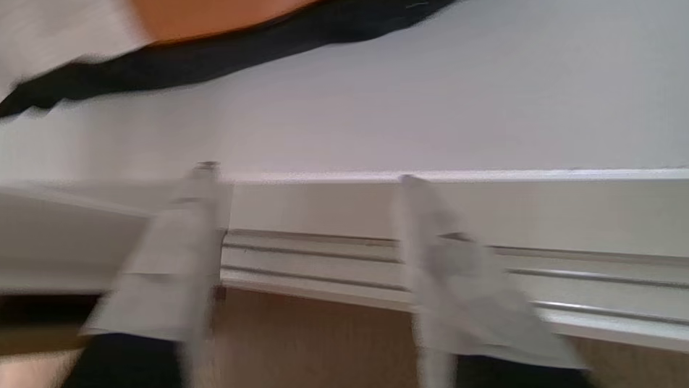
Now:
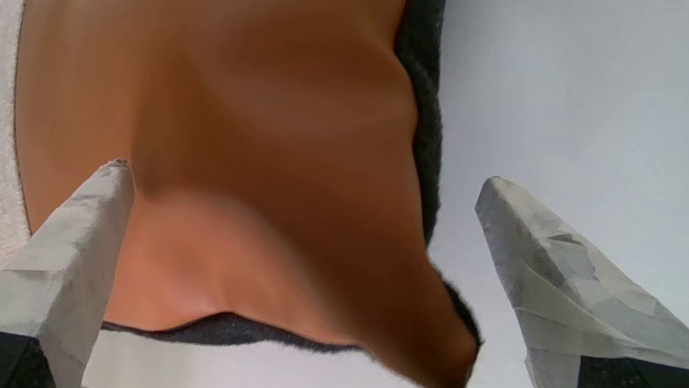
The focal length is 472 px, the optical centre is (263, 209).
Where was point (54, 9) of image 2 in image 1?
out of view
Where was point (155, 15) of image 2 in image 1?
out of view
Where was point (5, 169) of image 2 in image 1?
out of view
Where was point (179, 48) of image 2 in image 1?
out of view
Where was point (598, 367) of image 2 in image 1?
on the gripper
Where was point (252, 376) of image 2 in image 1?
[286, 137]
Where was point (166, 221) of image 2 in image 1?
out of view
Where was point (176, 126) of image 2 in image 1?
out of view
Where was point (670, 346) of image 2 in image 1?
on the gripper
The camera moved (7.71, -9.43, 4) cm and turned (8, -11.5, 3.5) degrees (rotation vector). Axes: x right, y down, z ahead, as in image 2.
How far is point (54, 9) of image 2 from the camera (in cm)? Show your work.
Same point in image 1: out of view, so can't triangulate
Depth by eye ≈ 20.5 cm
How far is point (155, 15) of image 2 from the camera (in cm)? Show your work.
Same point in image 1: out of view, so can't triangulate
Depth by eye ≈ 14.9 cm
